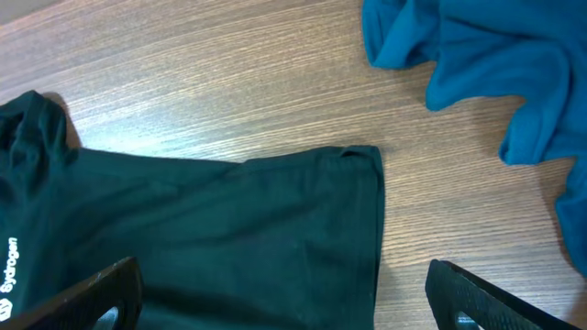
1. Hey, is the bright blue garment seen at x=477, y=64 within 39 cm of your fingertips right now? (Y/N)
Y.
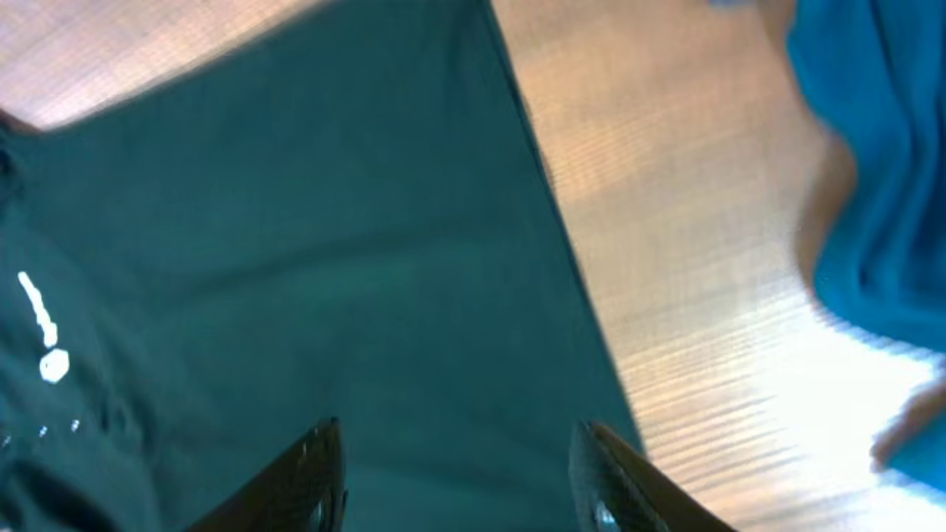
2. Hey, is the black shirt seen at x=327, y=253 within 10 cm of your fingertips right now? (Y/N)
N.
